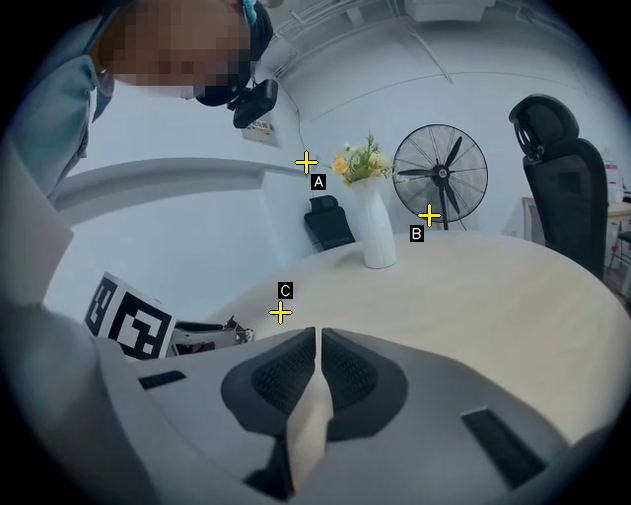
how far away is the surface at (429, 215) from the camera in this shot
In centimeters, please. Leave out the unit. 111
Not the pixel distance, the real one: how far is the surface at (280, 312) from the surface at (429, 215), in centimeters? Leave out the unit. 139
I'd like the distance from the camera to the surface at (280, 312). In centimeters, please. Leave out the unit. 33
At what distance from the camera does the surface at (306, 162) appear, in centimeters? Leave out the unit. 157
